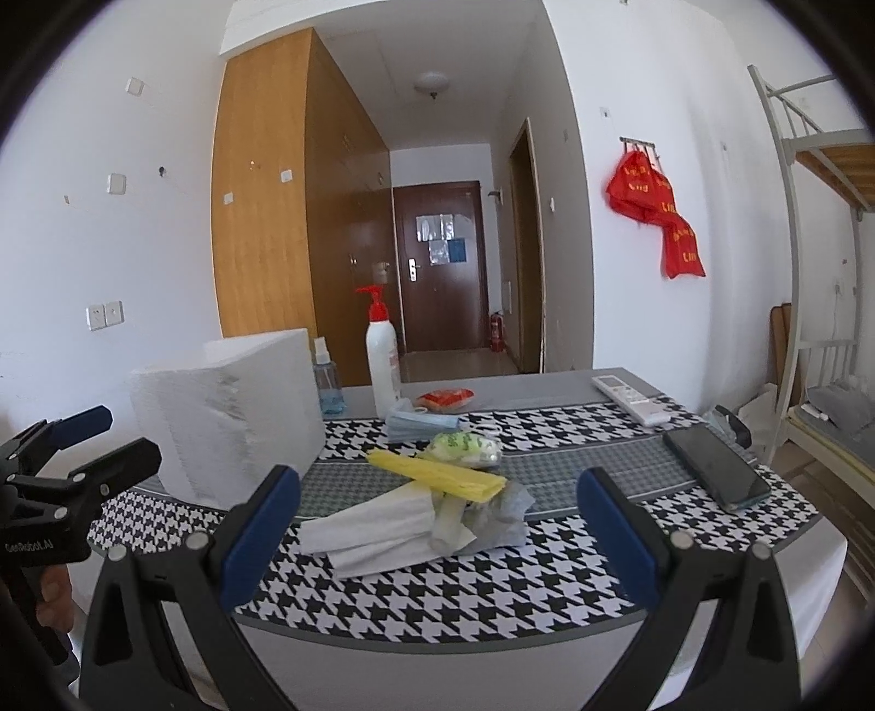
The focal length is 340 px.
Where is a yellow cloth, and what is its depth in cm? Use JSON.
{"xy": [469, 484], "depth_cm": 26.0}
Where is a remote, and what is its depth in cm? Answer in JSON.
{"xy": [642, 408], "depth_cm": 41.1}
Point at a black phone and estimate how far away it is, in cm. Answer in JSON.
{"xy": [712, 472], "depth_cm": 25.3}
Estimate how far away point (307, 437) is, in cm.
37.9
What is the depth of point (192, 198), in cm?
116.3
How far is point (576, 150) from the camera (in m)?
1.18
